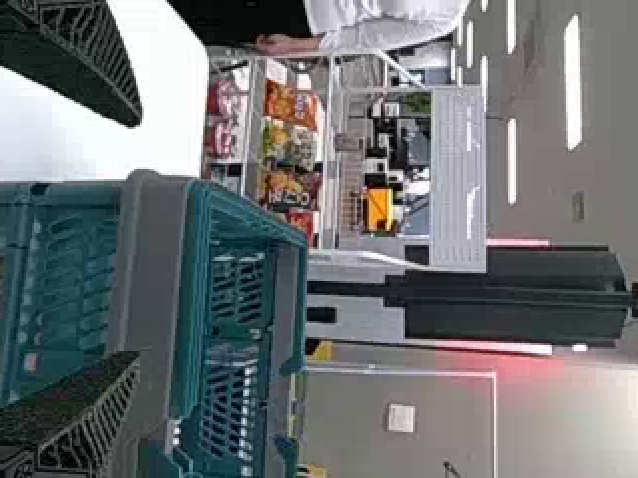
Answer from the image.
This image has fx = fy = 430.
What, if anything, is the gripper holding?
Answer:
The gripper does not appear to be holding anything, as its fingers are spread apart.
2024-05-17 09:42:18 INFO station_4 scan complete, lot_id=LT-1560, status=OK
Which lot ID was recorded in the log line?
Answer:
The recorded lot ID is LT-1560.
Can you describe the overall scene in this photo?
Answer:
The view is turned sideways and shows an indoor room with a white surface and a teal and grey plastic crate close to the camera. Behind it are a white rack of colorful snack bags, a person in a white top, and a tall dark column with a red glow beside it. Bright strip lights run along the ceiling.
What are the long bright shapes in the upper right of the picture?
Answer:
Ceiling lights
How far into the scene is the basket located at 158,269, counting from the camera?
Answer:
26.9 centimeters.
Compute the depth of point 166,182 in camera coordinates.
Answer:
27.3 centimeters.
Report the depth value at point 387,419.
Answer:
215.7 centimeters.
